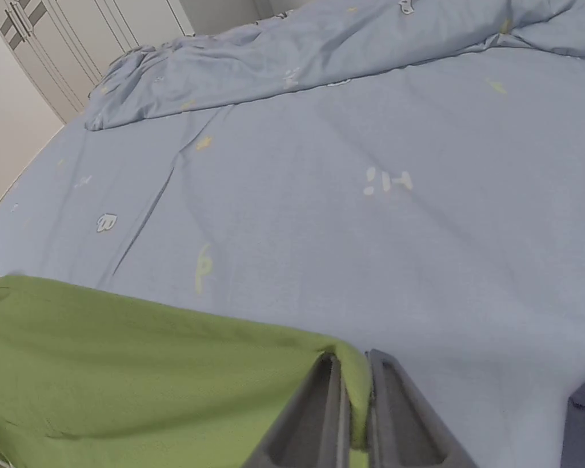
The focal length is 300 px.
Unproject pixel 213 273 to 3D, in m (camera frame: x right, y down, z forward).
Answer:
(-0.075, 0.037, 0.283)

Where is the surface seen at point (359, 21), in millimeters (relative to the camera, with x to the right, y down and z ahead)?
(102, -360, 417)

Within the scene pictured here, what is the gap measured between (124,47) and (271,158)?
1.331 metres

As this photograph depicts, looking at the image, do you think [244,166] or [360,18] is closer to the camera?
[244,166]

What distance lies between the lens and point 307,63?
431mm

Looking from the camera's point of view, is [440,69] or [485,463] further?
[440,69]

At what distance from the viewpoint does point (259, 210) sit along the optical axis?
0.309m

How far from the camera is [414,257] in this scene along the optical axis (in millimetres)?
216

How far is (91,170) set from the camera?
0.576m

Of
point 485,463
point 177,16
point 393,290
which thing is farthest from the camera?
point 177,16

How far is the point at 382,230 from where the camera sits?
0.789ft

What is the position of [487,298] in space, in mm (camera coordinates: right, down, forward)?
(133, 48, 176)

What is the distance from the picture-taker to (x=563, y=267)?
160 millimetres

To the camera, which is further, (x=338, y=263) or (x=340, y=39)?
(x=340, y=39)

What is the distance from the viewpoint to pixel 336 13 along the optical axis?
0.477m

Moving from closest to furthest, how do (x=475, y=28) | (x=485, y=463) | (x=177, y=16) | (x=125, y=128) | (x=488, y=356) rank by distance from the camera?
1. (x=485, y=463)
2. (x=488, y=356)
3. (x=475, y=28)
4. (x=125, y=128)
5. (x=177, y=16)

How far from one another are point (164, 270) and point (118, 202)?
20.7cm

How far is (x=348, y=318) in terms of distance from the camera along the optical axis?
21.0 cm

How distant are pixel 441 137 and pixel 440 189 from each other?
77 mm

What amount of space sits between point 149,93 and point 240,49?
0.865ft

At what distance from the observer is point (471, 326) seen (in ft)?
0.562

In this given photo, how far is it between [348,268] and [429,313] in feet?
0.236

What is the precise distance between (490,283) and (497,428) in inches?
3.85
